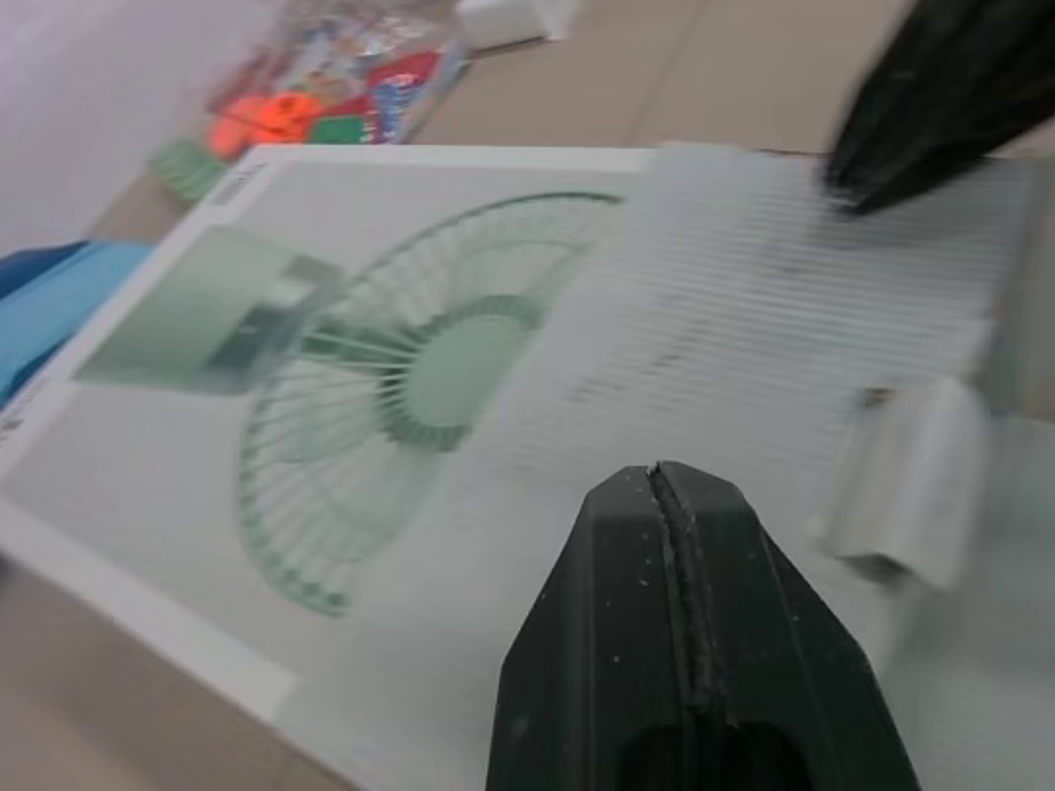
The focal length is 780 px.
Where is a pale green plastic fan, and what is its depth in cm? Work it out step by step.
Pixel: (390, 372)
Opposite edges: (261, 564), (503, 203)
Size in pixels = √((503 - 261)² + (564 - 203)²) = 435 px
Real size ≈ 9.7 cm
Depth = focal length × real size / size in pixels = 780 × 9.7 / 435 = 17.4 cm
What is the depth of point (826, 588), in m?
0.104
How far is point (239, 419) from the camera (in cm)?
17.2
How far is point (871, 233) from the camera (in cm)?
13.7
